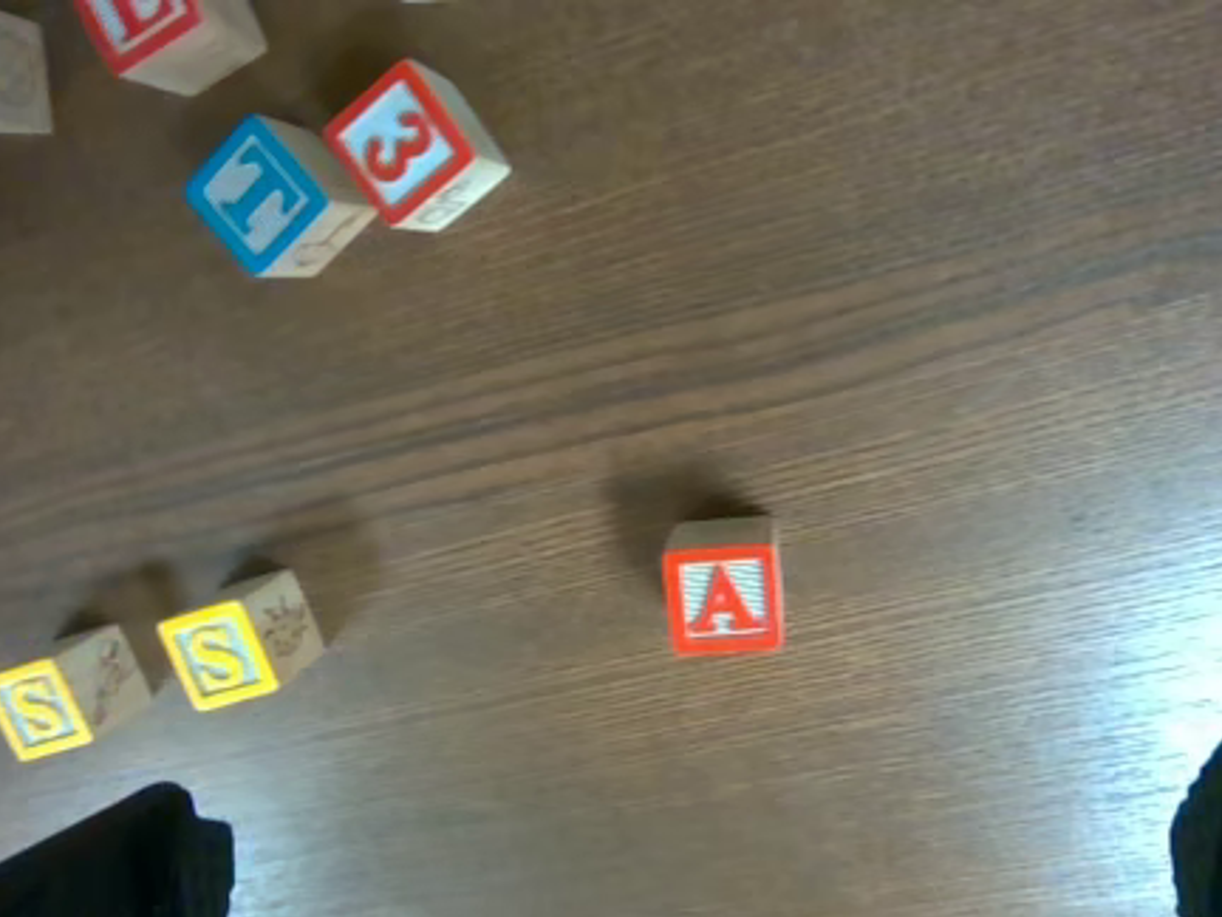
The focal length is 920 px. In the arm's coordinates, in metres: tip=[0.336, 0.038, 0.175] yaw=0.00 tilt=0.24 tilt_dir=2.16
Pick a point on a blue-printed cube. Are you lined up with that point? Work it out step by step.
Blue-printed cube: at (275, 196)
Going straight down, the gripper lands at: (740, 481)
Offset right in the picture ≈ -0.124 m
Offset up in the picture ≈ 0.079 m
Picture right, in the arm's axes = (cos(yaw), sin(yaw)) = (cos(0.00), sin(0.00)) = (1.000, 0.000)
Picture up, in the arm's axes = (-sin(yaw), cos(yaw)) = (0.000, 1.000)
Move = offset right × picture right + offset up × picture up = -0.124 × (1.000, 0.000) + 0.079 × (0.000, 1.000) = (-0.124, 0.079) m
Goal = tip + move = (0.336, 0.038) + (-0.124, 0.079) = (0.212, 0.117) m
Distance to move = √((-0.124)² + 0.079²) = 0.147 m
Lined up (within 0.02 m)? 0.147 ≥ 0.02, so no
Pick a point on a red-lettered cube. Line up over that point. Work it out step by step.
Red-lettered cube: at (420, 154)
Going straight down, the gripper lands at: (740, 481)
Offset right in the picture ≈ -0.083 m
Offset up in the picture ≈ 0.089 m
Picture right, in the arm's axes = (cos(yaw), sin(yaw)) = (cos(0.00), sin(0.00)) = (1.000, 0.000)
Picture up, in the arm's axes = (-sin(yaw), cos(yaw)) = (0.000, 1.000)
Move = offset right × picture right + offset up × picture up = -0.083 × (1.000, 0.000) + 0.089 × (0.000, 1.000) = (-0.083, 0.089) m
Goal = tip + move = (0.336, 0.038) + (-0.083, 0.089) = (0.253, 0.127) m
Distance to move = √((-0.083)² + 0.089²) = 0.122 m
Lined up to begin with (within 0.02 m)? 0.122 ≥ 0.02, so no
